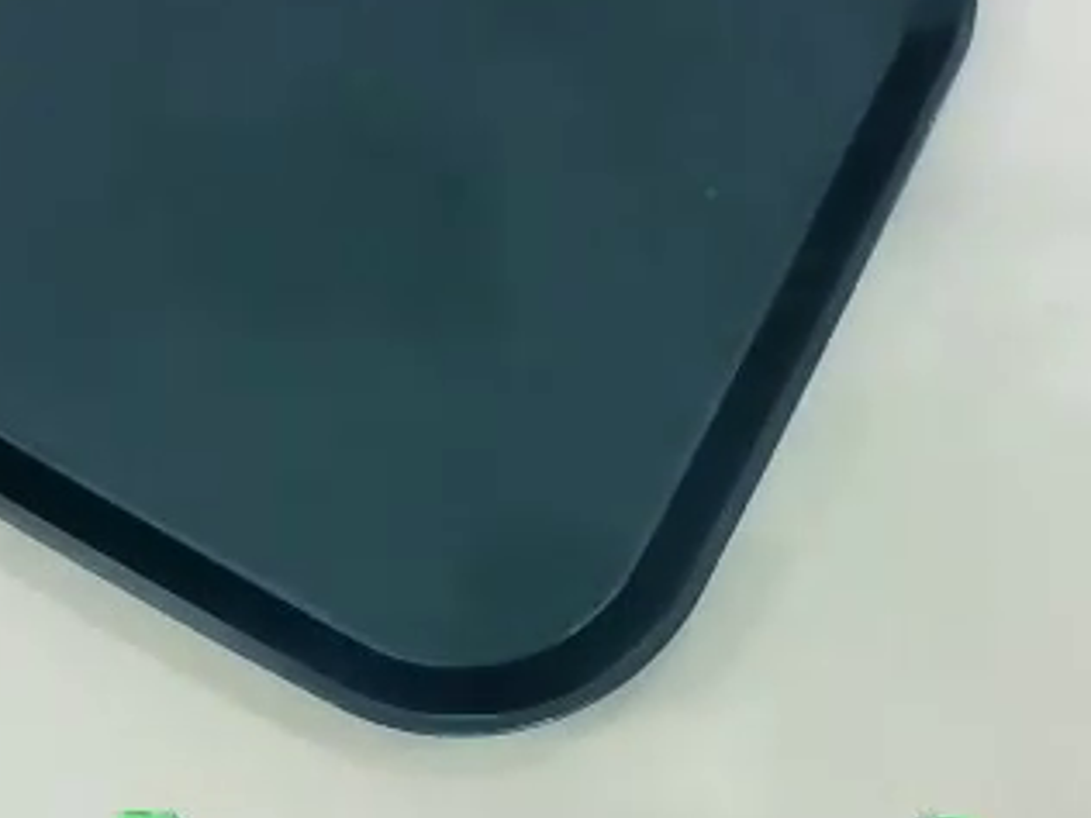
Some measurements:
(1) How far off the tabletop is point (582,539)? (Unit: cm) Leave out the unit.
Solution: 0
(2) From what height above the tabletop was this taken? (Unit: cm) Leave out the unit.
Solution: 28
